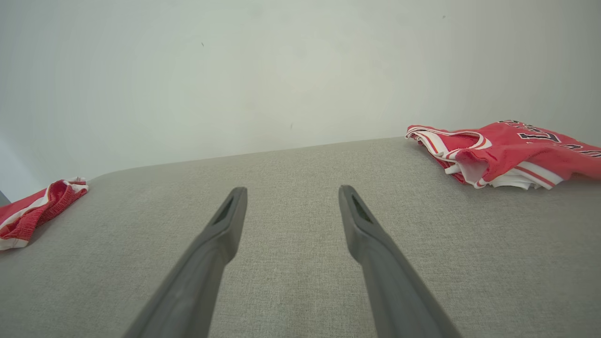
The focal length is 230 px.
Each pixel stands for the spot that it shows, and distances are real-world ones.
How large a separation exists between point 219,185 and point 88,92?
68.0 centimetres

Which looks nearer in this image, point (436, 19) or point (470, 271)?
point (470, 271)

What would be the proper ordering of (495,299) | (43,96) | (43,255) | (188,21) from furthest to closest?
(43,96) > (188,21) > (43,255) > (495,299)

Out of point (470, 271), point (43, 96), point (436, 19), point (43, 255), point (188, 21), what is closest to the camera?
point (470, 271)

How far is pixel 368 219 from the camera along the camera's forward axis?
0.09 meters

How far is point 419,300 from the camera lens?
60 millimetres

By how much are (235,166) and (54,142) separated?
2.852 ft

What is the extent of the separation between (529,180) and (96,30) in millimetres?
977

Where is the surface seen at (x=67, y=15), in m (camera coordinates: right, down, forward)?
(-0.643, -0.463, 0.589)

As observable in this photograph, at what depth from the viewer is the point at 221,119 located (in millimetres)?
668

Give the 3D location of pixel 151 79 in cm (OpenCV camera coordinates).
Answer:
(-42.2, -29.8, 64.0)

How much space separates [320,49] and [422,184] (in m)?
0.43

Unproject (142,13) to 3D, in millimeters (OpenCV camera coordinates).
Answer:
(-402, -433, 564)

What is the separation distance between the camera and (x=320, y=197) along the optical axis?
296 millimetres

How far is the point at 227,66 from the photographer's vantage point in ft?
1.96

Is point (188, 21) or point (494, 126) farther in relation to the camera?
point (188, 21)

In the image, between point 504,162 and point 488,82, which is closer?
point 504,162

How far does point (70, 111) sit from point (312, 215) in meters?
0.94

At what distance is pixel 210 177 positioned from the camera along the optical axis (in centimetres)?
41.3

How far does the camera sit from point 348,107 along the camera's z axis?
1.975 ft

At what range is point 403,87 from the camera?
561 millimetres

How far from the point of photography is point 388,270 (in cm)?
7.0

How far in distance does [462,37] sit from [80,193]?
0.90m
